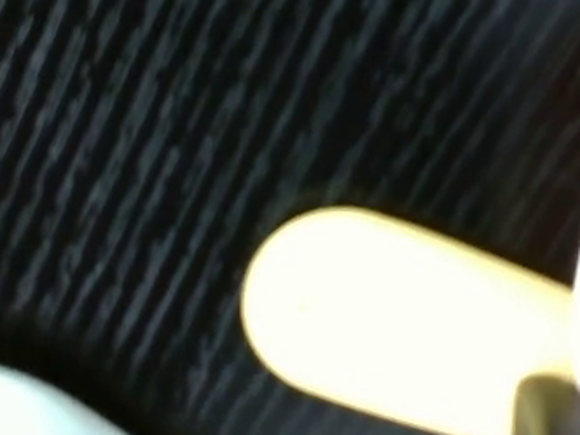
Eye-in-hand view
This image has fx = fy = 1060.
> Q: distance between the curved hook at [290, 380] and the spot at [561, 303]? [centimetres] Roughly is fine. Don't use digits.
not in the image
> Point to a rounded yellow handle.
[385, 325]
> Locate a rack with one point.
not found
